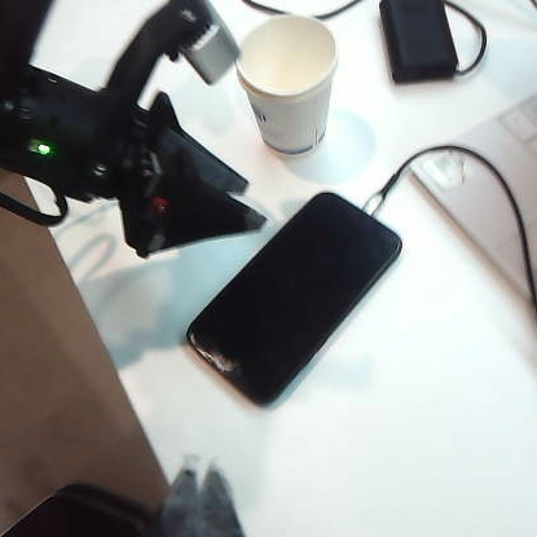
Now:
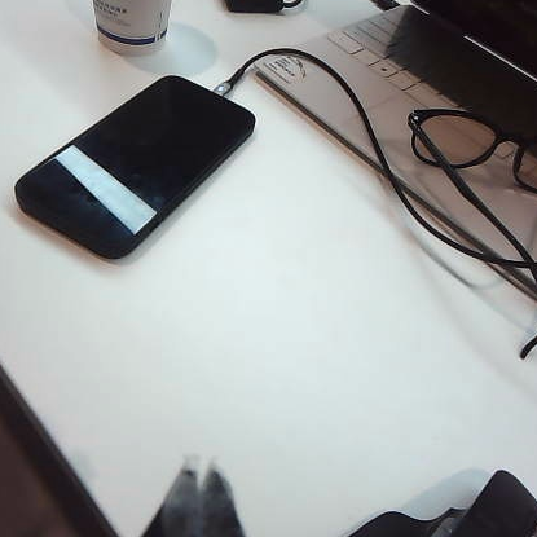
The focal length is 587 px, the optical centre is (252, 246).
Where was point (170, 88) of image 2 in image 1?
[322, 209]
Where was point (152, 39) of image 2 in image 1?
[309, 148]
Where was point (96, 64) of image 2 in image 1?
[259, 174]
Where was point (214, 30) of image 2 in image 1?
[375, 116]
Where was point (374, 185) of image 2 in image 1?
[524, 325]
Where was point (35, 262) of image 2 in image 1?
[201, 403]
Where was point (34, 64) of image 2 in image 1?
hidden
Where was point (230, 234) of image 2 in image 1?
[364, 383]
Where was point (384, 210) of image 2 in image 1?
[528, 359]
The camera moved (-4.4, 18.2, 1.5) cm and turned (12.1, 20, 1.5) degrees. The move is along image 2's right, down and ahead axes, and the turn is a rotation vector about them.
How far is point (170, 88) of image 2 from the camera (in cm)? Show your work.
Match in image 1: (322, 209)
Lens distortion: small
Corrected for the turn = (322, 209) rotated by (-12.1, -20, -1.5) degrees = (114, 336)
Disparity in y = 336 - 88 = 248 px
Pixels from centre = 336 - 246 = 90 px
Depth = (focal length * move down - pixels from centre * move ahead) / disparity = (587 * 18.2 - 90 * 1.5) / 248 = (10683.4 - 135) / 248 = 10548.4 / 248 = 42.5 cm
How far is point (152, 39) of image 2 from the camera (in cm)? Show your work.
Match in image 1: (309, 148)
Lens distortion: small
Corrected for the turn = (309, 148) rotated by (-12.1, -20, -1.5) degrees = (100, 274)
Disparity in y = 274 - 39 = 235 px
Pixels from centre = 274 - 246 = 28 px
Depth = (focal length * move down - pixels from centre * move ahead) / disparity = (587 * 18.2 - 28 * 1.5) / 235 = (10683.4 - 42) / 235 = 10641.4 / 235 = 45.3 cm
